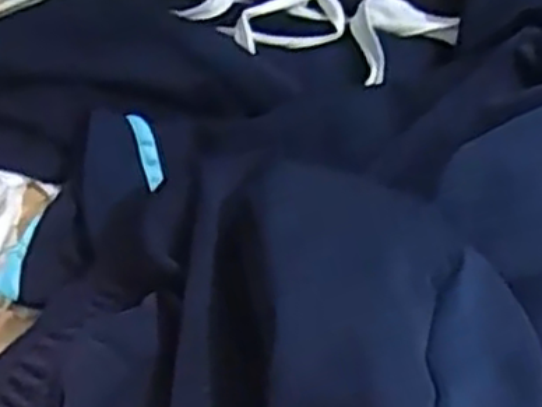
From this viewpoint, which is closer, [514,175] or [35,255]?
[514,175]

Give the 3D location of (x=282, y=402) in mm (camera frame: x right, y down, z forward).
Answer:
(4, 75, 343)

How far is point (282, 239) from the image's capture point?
1.287 ft

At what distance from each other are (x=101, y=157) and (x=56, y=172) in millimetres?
30

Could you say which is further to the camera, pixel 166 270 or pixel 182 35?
pixel 182 35

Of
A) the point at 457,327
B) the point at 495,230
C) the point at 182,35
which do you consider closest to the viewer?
the point at 457,327

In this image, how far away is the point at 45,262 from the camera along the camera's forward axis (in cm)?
46.0

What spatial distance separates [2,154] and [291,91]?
6.41 inches

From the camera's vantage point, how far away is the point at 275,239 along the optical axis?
394mm

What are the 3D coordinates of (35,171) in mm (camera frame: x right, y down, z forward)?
(-130, -18, 497)

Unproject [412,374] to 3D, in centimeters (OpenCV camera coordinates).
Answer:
(5.2, 6.2, 33.2)

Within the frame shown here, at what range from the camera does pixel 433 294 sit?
347mm

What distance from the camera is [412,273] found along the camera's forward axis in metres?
0.353

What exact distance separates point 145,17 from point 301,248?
7.67 inches

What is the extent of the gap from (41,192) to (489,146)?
0.796 ft

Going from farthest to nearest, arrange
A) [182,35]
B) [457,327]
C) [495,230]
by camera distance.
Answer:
[182,35], [495,230], [457,327]

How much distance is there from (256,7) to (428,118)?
13.6cm

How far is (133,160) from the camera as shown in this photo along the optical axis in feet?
1.605

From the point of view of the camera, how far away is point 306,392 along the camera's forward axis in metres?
0.341

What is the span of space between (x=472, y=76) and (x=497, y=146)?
0.202 feet

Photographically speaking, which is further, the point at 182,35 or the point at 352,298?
the point at 182,35

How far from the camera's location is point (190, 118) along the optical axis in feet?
1.634

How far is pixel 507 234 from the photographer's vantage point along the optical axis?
1.233ft
